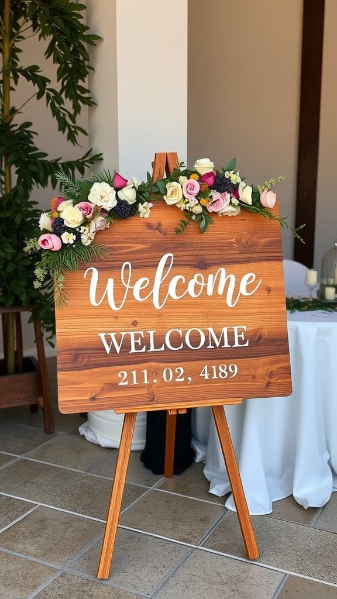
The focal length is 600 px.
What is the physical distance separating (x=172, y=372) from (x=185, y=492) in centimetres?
79

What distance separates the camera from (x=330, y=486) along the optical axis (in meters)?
2.27

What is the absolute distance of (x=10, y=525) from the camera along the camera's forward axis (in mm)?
2115

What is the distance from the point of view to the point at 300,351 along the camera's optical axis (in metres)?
2.20

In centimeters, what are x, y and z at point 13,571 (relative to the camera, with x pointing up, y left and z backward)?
(-84, 48, -184)

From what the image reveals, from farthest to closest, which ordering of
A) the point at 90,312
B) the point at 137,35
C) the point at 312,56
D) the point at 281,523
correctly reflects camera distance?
the point at 312,56
the point at 137,35
the point at 281,523
the point at 90,312

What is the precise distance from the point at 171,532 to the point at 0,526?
0.60 meters

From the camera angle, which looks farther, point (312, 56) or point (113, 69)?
point (312, 56)

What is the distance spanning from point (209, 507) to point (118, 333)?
89cm

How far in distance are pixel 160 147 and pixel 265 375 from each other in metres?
1.26

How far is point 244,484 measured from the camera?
2.21 metres

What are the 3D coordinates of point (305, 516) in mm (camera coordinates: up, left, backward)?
(-791, -499, -2168)

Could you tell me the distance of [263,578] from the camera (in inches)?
71.4

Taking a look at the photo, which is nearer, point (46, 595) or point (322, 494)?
point (46, 595)

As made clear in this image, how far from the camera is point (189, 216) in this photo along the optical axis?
1784 millimetres

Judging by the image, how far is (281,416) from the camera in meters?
2.27

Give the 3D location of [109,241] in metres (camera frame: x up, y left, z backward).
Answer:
(0.17, 0.17, -1.74)

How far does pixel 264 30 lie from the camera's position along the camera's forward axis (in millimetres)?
4516

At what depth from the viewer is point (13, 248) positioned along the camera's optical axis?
105 inches

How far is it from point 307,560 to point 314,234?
315 centimetres

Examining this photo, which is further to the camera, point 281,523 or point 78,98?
point 78,98

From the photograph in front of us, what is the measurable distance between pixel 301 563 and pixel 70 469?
1090mm

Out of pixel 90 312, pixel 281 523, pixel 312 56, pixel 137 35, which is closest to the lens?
pixel 90 312
